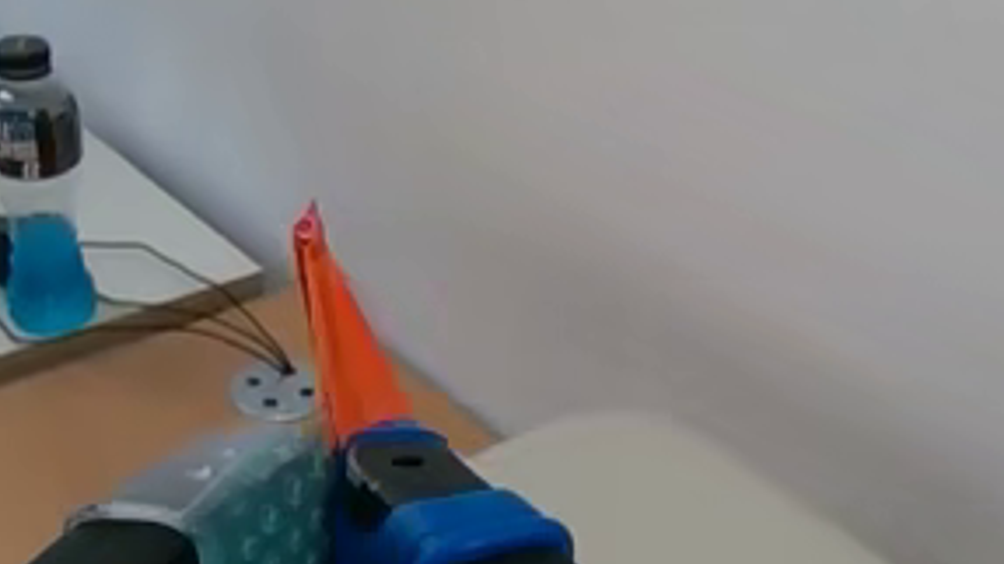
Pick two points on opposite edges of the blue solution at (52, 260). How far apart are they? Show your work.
Real size: about 9.2 cm
Endpoints: (52, 215), (52, 334)
Size in pixels = 334 - 215 = 119 px
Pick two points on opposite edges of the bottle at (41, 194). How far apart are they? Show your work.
Real size: about 23.0 cm
Endpoints: (19, 36), (61, 334)
Size in pixels = sqrt((61 - 19)^2 + (334 - 36)^2) = 301 px
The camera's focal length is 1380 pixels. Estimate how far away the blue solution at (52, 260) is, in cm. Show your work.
Distance = focal length * real size / size in pixels = 1380 * 9.2 / 119 = 106.7 cm
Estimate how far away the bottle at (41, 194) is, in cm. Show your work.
Distance = focal length * real size / size in pixels = 1380 * 23.0 / 301 = 105.4 cm
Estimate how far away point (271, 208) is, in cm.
116.9
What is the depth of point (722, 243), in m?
0.799
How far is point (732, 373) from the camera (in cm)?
83.0
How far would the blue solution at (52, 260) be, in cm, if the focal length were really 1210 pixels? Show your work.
Distance = focal length * real size / size in pixels = 1210 * 9.2 / 119 = 93.5 cm
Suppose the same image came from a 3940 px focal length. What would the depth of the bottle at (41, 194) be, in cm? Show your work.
Distance = focal length * real size / size in pixels = 3940 * 23.0 / 301 = 301.1 cm
